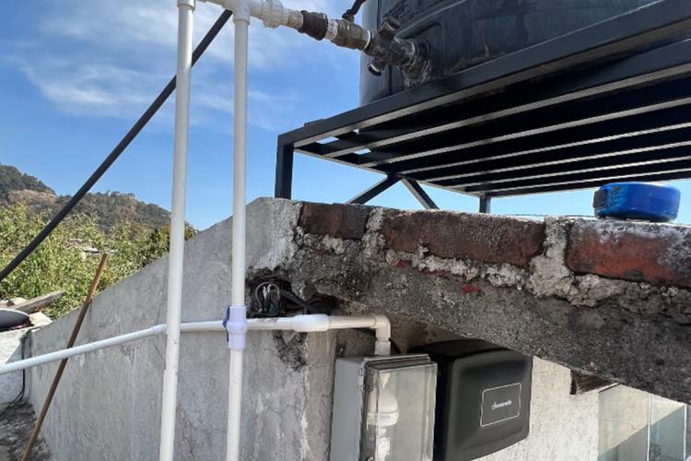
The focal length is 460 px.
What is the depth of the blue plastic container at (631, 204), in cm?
87.6
